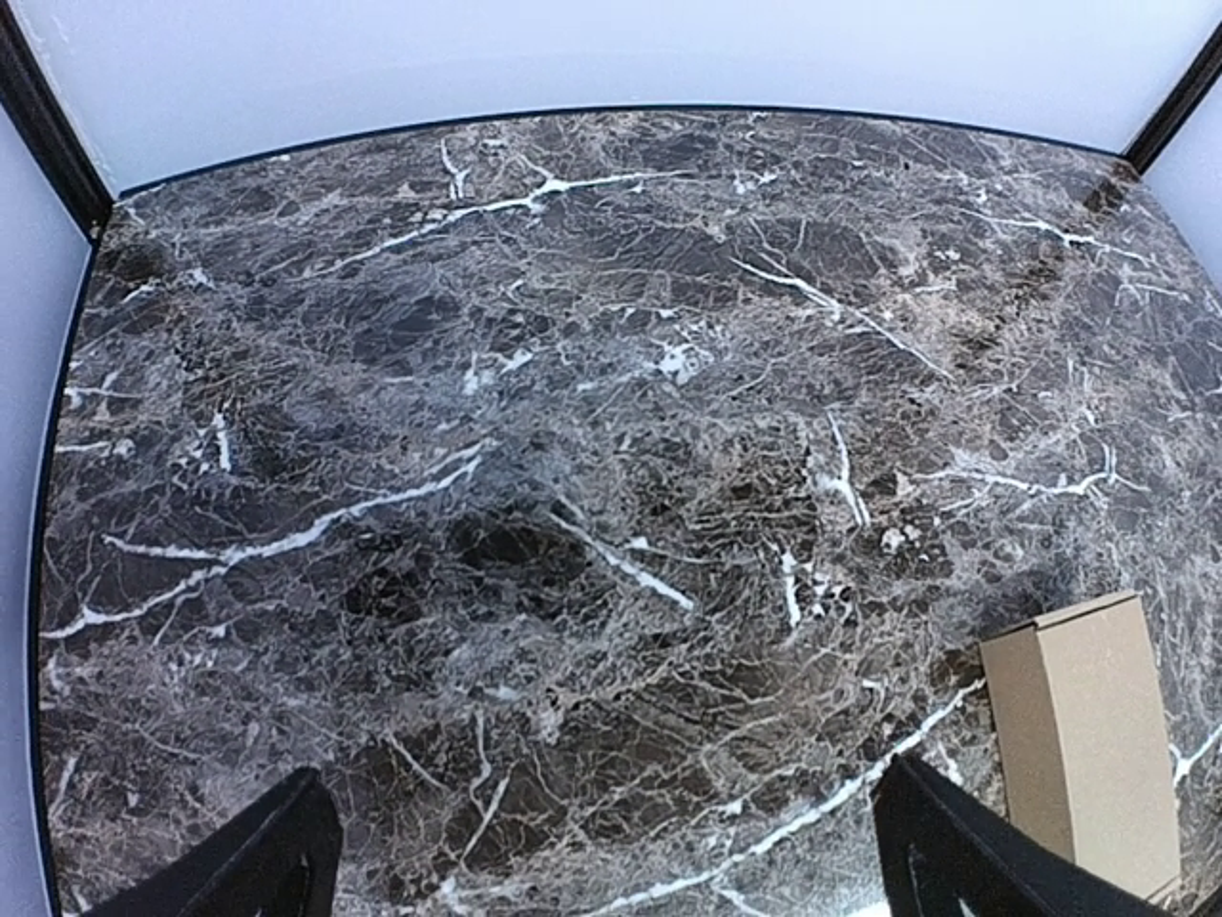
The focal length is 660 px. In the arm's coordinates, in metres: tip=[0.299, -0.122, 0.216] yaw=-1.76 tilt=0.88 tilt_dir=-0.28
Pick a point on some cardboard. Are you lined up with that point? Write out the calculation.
Cardboard: at (1072, 677)
Where the gripper would land if it went straight down: (562, 776)
Error right in the picture ~ 0.254 m
Error up in the picture ~ 0.021 m
Picture right, in the arm's axes = (cos(yaw), sin(yaw)) = (cos(-1.76), sin(-1.76)) = (-0.188, -0.982)
Picture up, in the arm's axes = (-sin(yaw), cos(yaw)) = (0.982, -0.188)
Move = error right * picture right + error up * picture up = 0.254 * (-0.188, -0.982) + 0.021 * (0.982, -0.188) = (-0.027, -0.253) m
New position = tip + move = (0.299, -0.122) + (-0.027, -0.253) = (0.272, -0.375) m
Distance to move = sqrt((-0.027)**2 + (-0.253)**2) = 0.254 m
Lined up (within 0.02 m)? 0.254 >= 0.02, so no
